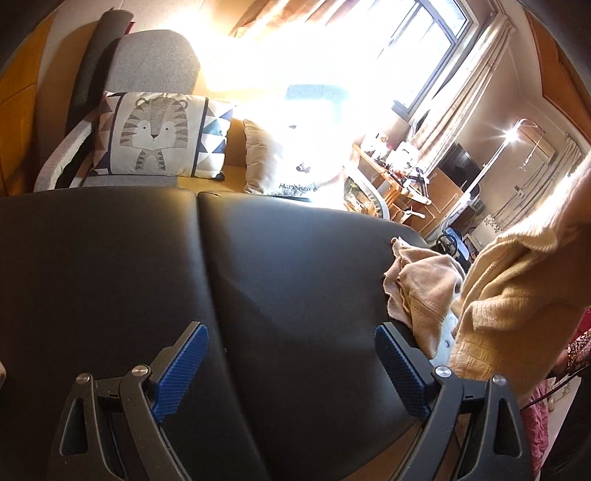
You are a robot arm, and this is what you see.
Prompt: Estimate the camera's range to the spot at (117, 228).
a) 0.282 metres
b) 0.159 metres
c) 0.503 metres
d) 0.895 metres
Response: a

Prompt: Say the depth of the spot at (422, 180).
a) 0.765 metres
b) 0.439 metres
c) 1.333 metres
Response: c

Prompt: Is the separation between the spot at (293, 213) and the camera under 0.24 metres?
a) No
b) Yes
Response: a

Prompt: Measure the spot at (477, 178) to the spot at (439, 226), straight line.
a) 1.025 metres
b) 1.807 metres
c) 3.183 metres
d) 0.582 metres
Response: d

